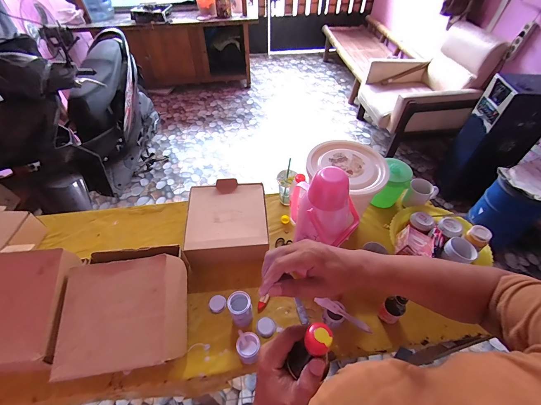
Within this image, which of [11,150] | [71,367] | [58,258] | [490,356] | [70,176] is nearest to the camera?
[490,356]

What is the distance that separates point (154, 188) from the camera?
2.093m

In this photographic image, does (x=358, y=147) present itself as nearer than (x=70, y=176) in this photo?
Yes

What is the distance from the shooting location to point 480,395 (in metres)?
0.233

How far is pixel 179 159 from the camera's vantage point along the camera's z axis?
7.795ft

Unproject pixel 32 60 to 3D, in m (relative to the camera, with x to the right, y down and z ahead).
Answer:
(-1.042, -0.622, 1.161)

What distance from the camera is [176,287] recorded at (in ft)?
2.283

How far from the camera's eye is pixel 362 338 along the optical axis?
72.3 cm

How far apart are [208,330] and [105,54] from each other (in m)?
1.994

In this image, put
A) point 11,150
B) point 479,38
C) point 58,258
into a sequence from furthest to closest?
point 479,38, point 11,150, point 58,258

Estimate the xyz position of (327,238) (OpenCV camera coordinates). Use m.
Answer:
(0.139, 0.088, 0.644)

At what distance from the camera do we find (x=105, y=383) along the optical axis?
2.140ft

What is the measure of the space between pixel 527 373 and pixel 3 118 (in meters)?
1.666

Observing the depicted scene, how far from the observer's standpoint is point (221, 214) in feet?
2.835

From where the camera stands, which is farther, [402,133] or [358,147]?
[402,133]

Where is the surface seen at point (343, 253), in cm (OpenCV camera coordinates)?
(9.6, 6.8, 35.0)

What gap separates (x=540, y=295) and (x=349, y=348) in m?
0.482

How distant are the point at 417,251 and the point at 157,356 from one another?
2.413 ft

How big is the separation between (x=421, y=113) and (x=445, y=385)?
2.091 meters

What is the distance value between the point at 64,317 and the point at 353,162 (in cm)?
86.7

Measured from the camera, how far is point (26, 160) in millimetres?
1191

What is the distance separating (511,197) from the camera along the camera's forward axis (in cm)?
146.4

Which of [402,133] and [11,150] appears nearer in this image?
[11,150]
